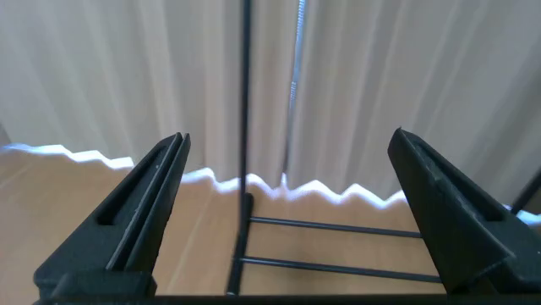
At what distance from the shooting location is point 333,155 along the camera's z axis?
1.021 metres

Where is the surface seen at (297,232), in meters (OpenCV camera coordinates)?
(0.103, 0.284, 0.972)

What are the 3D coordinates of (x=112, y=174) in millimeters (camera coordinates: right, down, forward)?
(-676, 95, 1189)

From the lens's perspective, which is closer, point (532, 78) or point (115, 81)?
point (532, 78)

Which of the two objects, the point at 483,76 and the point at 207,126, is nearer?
the point at 483,76

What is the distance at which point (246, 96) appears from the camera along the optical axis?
25.49 inches

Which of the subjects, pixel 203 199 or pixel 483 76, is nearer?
pixel 483 76

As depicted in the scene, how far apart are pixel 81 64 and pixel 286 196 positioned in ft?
2.969

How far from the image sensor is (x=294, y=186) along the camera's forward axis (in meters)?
1.111

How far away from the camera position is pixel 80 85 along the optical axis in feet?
3.412

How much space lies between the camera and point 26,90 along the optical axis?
107.4 cm

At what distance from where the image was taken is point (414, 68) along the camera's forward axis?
0.815 metres

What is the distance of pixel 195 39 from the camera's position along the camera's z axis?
2.856ft

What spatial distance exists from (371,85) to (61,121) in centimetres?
123.8

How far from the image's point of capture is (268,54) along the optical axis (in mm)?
870

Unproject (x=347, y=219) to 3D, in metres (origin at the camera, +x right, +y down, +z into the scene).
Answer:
(0.296, 0.250, 1.030)

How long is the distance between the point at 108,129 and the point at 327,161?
90.4cm

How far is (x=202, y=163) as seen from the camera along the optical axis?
1.148 metres

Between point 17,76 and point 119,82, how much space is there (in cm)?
41.8

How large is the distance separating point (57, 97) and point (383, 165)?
129.4 centimetres

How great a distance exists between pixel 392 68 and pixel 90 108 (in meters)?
1.126
